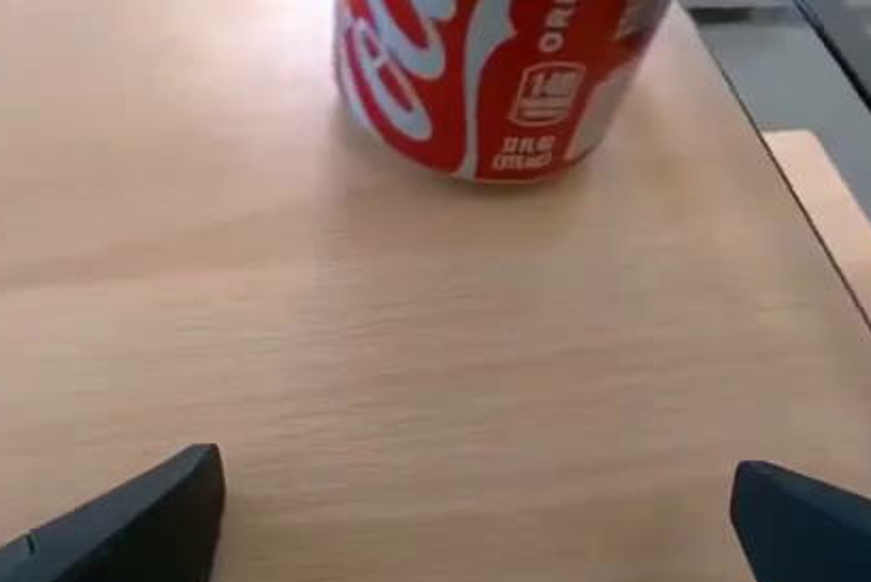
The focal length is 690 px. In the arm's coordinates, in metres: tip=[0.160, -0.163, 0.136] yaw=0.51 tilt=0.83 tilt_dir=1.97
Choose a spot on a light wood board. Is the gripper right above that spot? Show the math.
Light wood board: at (371, 367)
Spot straight below the gripper: (486, 496)
Gap right in the picture ≈ -0.020 m
Gap up in the picture ≈ 0.022 m
Picture right, in the arm's axes = (cos(yaw), sin(yaw)) = (cos(0.51), sin(0.51)) = (0.873, 0.488)
Picture up, in the arm's axes = (-sin(yaw), cos(yaw)) = (-0.488, 0.873)
Move = gap right · picture right + gap up · picture up = -0.020 · (0.873, 0.488) + 0.022 · (-0.488, 0.873) = (-0.028, 0.009) m
Goal = tip + move = (0.160, -0.163) + (-0.028, 0.009) = (0.132, -0.154) m
Distance to move = √((-0.028)² + 0.009²) = 0.029 m
Lined up (within 0.02 m)? 0.029 ≥ 0.02, so no
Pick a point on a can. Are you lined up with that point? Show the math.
Can: at (492, 79)
Spot straight below the gripper: (486, 496)
Gap right in the picture ≈ -0.003 m
Gap up in the picture ≈ 0.065 m
Picture right, in the arm's axes = (cos(yaw), sin(yaw)) = (cos(0.51), sin(0.51)) = (0.873, 0.488)
Picture up, in the arm's axes = (-sin(yaw), cos(yaw)) = (-0.488, 0.873)
Move = gap right · picture right + gap up · picture up = -0.003 · (0.873, 0.488) + 0.065 · (-0.488, 0.873) = (-0.034, 0.055) m
Goal = tip + move = (0.160, -0.163) + (-0.034, 0.055) = (0.126, -0.108) m
Distance to move = √((-0.034)² + 0.055²) = 0.065 m
Lined up (within 0.02 m)? 0.065 ≥ 0.02, so no
